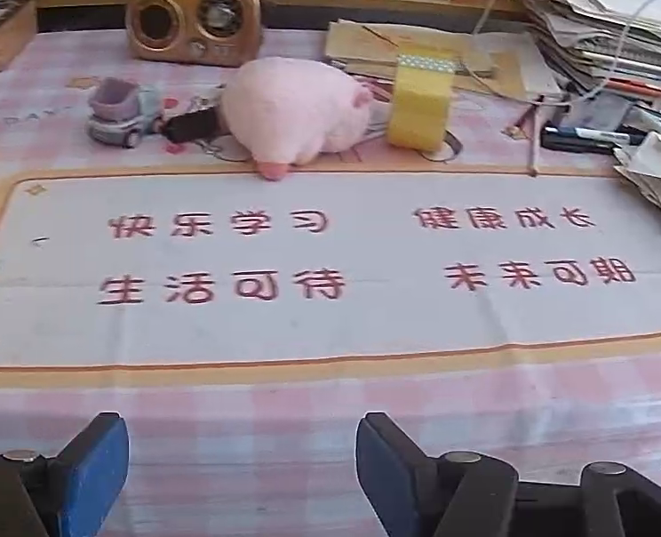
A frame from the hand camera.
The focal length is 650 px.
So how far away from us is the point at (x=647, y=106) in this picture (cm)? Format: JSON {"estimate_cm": 67.0}
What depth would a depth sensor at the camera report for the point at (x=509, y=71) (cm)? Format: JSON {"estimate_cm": 69.3}
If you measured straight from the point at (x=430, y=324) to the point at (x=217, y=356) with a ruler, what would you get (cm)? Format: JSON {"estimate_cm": 11.6}
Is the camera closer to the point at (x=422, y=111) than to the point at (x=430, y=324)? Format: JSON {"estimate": false}
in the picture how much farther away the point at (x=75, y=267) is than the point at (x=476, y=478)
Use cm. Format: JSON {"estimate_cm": 27.6}
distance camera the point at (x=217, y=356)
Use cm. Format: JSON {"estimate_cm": 32.2}
